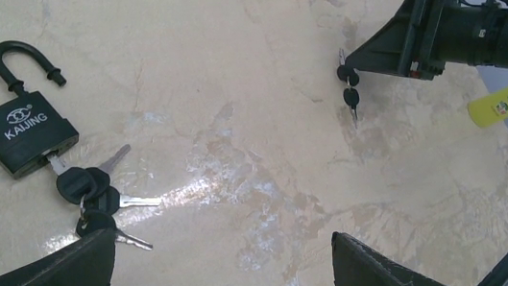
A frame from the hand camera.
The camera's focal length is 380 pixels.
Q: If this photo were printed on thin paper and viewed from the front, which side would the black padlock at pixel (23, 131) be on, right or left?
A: left
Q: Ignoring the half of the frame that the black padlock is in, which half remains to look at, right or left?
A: right
